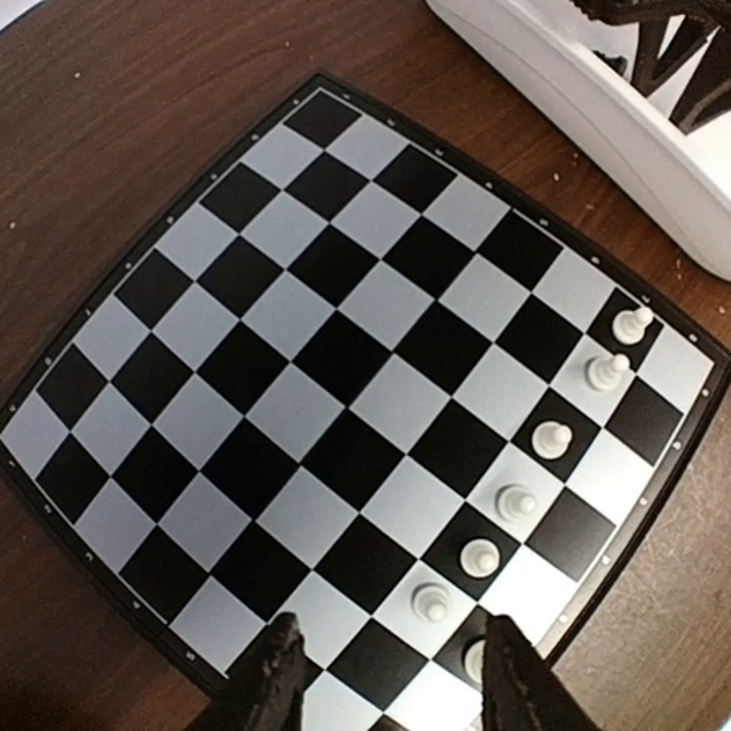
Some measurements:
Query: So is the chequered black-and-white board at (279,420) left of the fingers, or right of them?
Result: left
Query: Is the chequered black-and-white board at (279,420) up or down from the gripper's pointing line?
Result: down
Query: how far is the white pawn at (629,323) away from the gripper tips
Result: 19.4 centimetres
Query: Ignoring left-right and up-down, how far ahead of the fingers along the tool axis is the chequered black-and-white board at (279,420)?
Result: 13.7 centimetres
